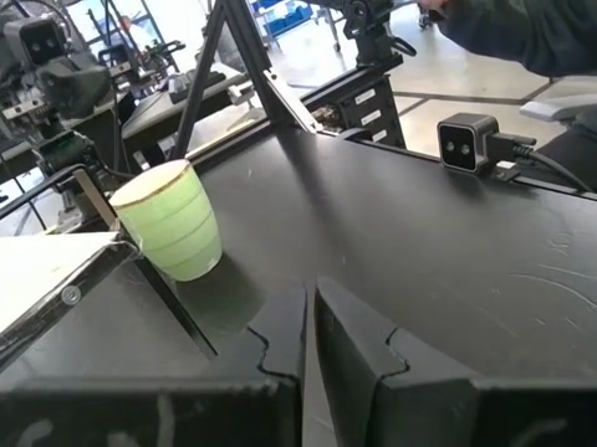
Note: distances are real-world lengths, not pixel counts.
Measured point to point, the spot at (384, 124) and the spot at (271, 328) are 83.6 cm apart.
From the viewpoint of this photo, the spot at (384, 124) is 85.7 cm away.
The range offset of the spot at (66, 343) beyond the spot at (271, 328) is 23.4 cm.
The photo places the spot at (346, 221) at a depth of 39.1 cm.
